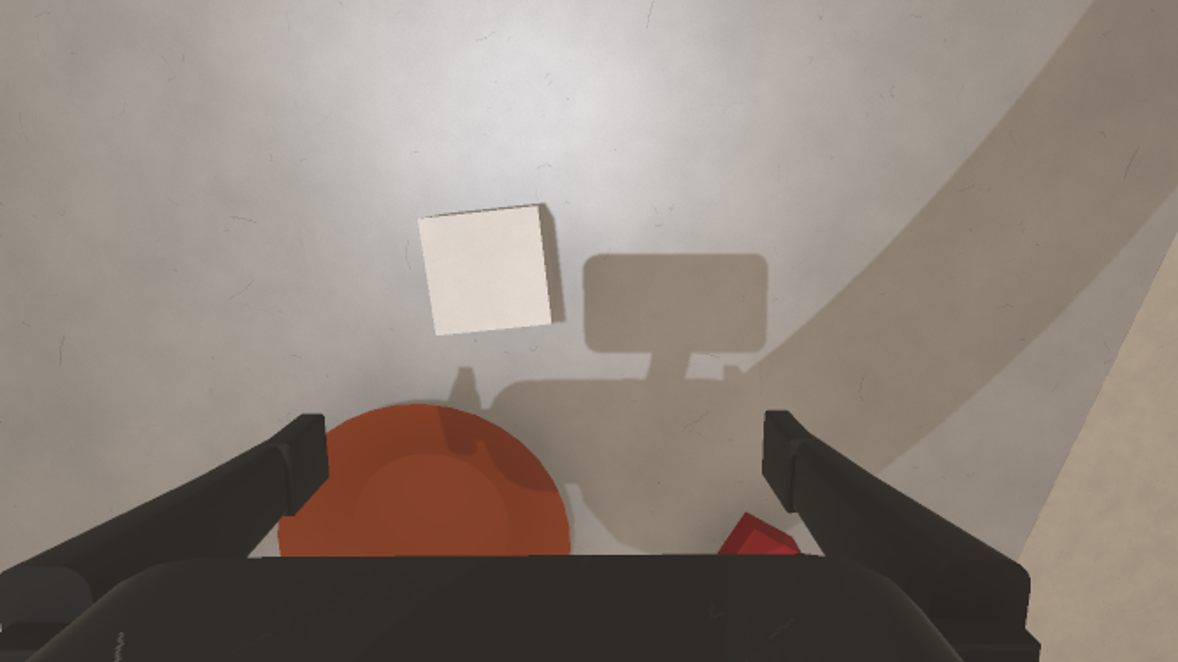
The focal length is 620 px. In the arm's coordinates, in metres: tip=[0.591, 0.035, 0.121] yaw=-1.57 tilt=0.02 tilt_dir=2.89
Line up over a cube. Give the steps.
Cube: pixel (488, 269)
Where the gripper would land: (564, 318)
Error right in the image ≈ -0.029 m
Error up in the image ≈ 0.031 m
Image right, in the arm's axes = (cos(yaw), sin(yaw)) = (cos(-1.57), sin(-1.57)) = (0.001, -1.000)
Image up, in the arm's axes = (-sin(yaw), cos(yaw)) = (1.000, 0.001)
Move = error right × image right + error up × image up = -0.029 × (0.001, -1.000) + 0.031 × (1.000, 0.001) = (0.031, 0.029) m
New position = tip + move = (0.591, 0.035) + (0.031, 0.029) = (0.622, 0.064) m
Distance to move = √(0.031² + 0.029²) = 0.042 m
Lined up already (within 0.02 m)? 0.042 ≥ 0.02, so no
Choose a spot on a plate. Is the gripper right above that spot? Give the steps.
Plate: pixel (427, 490)
Where the gripper would land: (564, 318)
Error right in the image ≈ -0.072 m
Error up in the image ≈ -0.089 m
Image right, in the arm's axes = (cos(yaw), sin(yaw)) = (cos(-1.57), sin(-1.57)) = (0.001, -1.000)
Image up, in the arm's axes = (-sin(yaw), cos(yaw)) = (1.000, 0.001)
Move = error right × image right + error up × image up = -0.072 × (0.001, -1.000) + (-0.089) × (1.000, 0.001) = (-0.089, 0.072) m
New position = tip + move = (0.591, 0.035) + (-0.089, 0.072) = (0.502, 0.107) m
Distance to move = √((-0.089)² + 0.072²) = 0.114 m
Lined up (within 0.02 m)? 0.114 ≥ 0.02, so no
